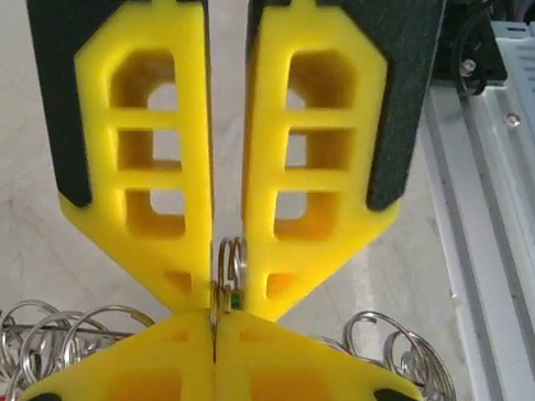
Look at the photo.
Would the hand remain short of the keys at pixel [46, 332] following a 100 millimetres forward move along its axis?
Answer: yes
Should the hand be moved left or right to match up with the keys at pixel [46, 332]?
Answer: left
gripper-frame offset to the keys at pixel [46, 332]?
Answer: left by 92 millimetres, down by 143 millimetres, forward by 138 millimetres
